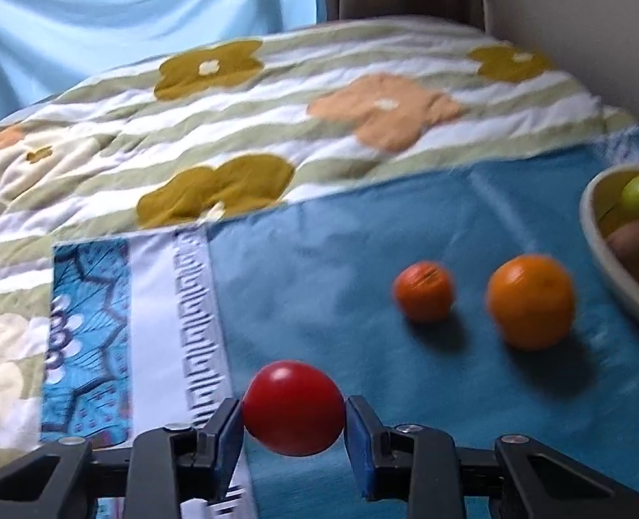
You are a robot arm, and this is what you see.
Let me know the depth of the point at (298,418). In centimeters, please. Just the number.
13.7
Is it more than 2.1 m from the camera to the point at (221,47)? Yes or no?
No
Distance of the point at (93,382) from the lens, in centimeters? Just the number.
28.2
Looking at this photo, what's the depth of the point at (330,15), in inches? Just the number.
56.7
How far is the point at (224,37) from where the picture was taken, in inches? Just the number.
57.1
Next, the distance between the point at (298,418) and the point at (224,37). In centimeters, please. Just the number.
155.5
